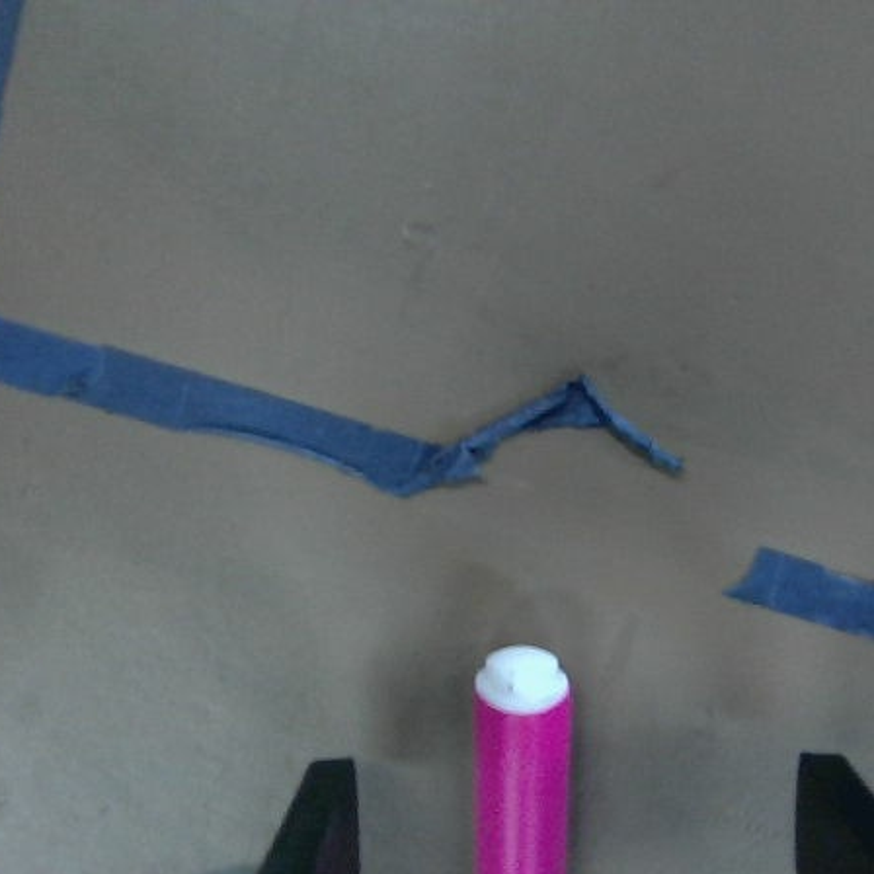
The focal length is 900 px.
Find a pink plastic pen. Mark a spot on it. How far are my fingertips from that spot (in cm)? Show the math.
Where the fingertips would meet: at (575, 801), depth ≈ 16.0 cm
Pink plastic pen: at (523, 707), depth ≈ 14.0 cm
Forward = object depth − fingertip depth = 14.0 − 16.0 = -2.0 cm
Right of the fingertips ≈ -0.9 cm
Down from the fingertips ≈ -2.2 cm
Total distance = √(forward² + right² + down²) = √((-2.0)² + (-0.9)² + (-2.2)²) = 3.1 cm
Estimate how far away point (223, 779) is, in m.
0.158
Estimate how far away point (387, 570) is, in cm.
15.0
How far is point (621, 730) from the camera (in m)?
0.158
